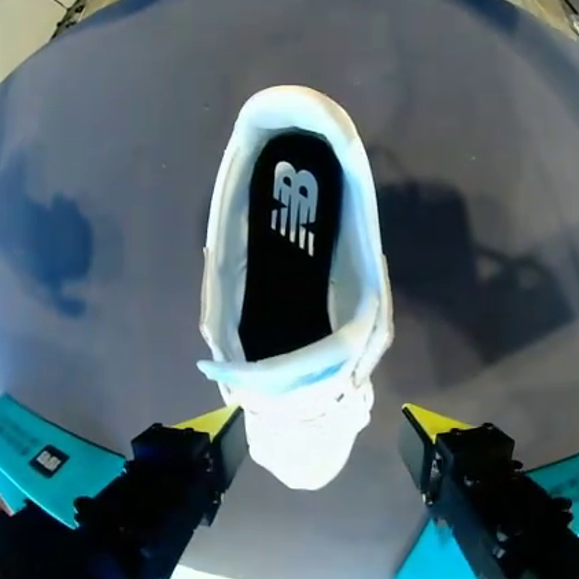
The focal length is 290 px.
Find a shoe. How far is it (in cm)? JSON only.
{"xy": [297, 314], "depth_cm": 19.5}
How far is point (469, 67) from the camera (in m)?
0.190
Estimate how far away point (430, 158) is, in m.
0.210
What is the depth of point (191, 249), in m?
0.224
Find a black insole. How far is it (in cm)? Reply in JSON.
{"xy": [294, 214], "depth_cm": 18.0}
